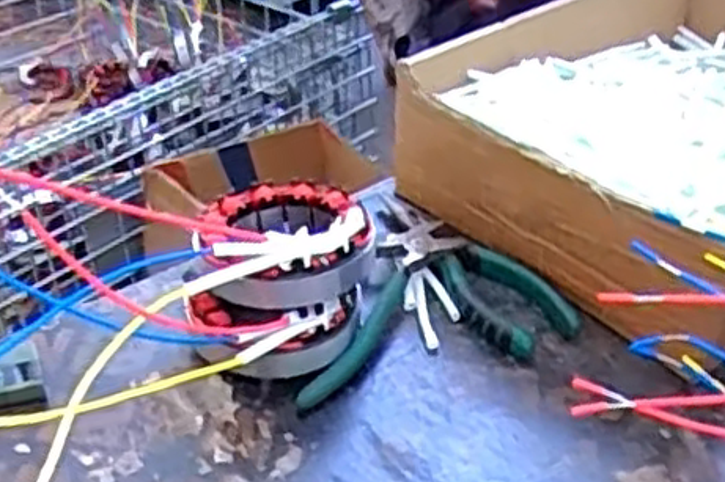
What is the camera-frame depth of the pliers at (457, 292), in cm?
55.7
